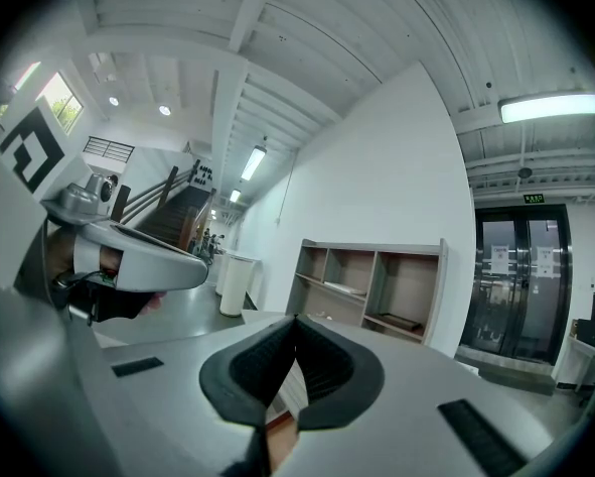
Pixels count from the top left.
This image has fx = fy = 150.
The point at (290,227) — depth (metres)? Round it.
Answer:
about 1.71 m
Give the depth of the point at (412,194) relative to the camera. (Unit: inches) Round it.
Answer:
about 25 in
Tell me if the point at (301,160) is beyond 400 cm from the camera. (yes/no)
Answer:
no
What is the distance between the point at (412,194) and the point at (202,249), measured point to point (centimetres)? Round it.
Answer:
about 492 cm
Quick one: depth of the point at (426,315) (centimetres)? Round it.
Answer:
about 45 cm
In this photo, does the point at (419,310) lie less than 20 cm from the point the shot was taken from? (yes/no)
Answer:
no
